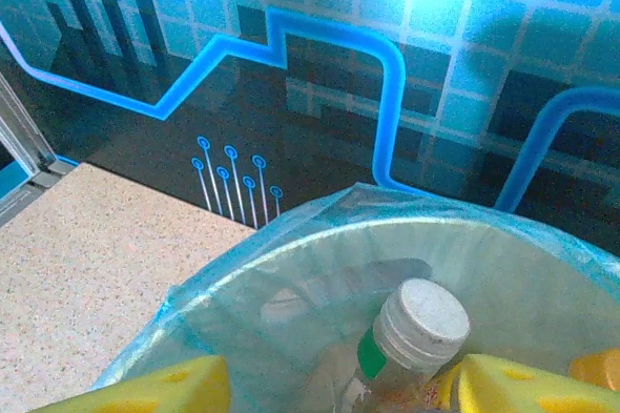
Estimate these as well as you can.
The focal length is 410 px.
What's the distance to the white cap at <420, 329> from the camera position?
18.9 centimetres

With a tolerance of 3.5 centimetres, is the gripper pointed at the white cap at <420, 329>? Answer yes or no.
No

From the jaws, how far left or right is the orange cap at <615, 370>?
Right: 11.2 centimetres

How far in front of the tool tip does the orange cap at <615, 370> sit along the approach axis, ignoring sideways offset?
5.5 centimetres

